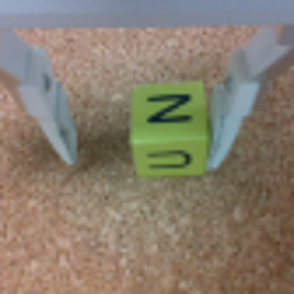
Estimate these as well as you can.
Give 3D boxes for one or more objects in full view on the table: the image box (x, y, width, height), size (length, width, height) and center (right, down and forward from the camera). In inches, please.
- green letter cube: [130, 80, 80, 95], [1.5, 1.4, 1.4], [0.4, -0.3, 7.3] in

